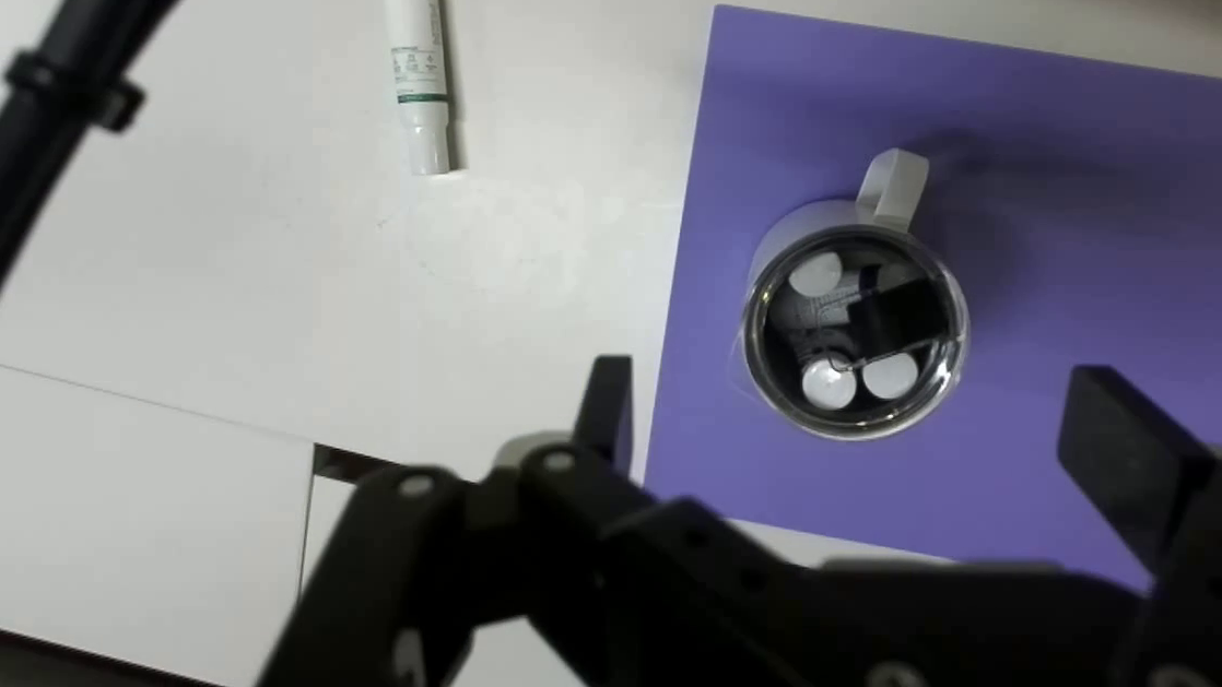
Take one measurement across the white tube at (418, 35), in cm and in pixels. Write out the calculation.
Actual size ≈ 2.5 cm
Edge pixels: (389, 38), (445, 34)
Size in pixels = √((445 - 389)² + (38 - 34)²) = 56 px
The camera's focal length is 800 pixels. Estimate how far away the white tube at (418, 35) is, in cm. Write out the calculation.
Depth = focal length × actual size / size in pixels = 800 × 2.5 / 56 = 35.7 cm
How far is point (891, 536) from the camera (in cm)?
43.3
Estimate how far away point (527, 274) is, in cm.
41.6
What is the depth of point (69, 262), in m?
0.43
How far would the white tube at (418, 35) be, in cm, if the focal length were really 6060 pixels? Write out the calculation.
Depth = focal length × actual size / size in pixels = 6060 × 2.5 / 56 = 270.5 cm
